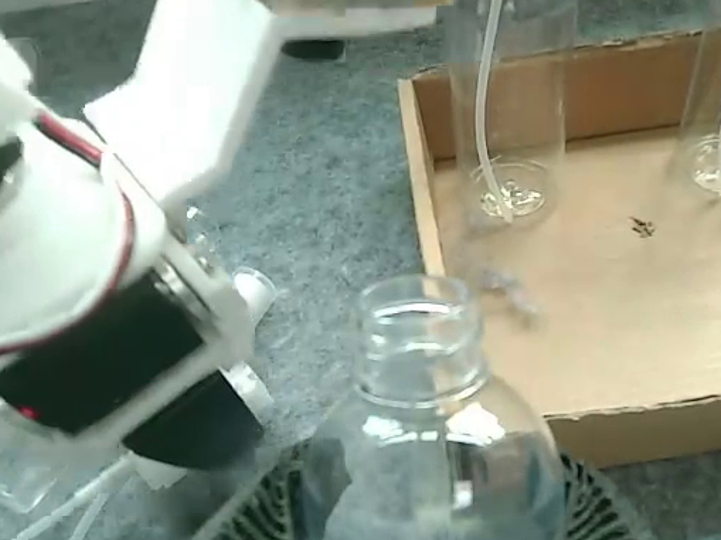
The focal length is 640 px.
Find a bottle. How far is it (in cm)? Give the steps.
Position in the image: (434, 482)
Endpoints: (303, 475), (563, 475)
Span in pixels = 563 - 303 = 260 px
Real span ≈ 4.4 cm
Depth = focal length · real span / span in pixels = 640 · 4.4 / 260 = 10.8 cm
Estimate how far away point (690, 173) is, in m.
0.25
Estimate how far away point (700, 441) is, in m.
0.18
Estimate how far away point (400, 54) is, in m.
0.33
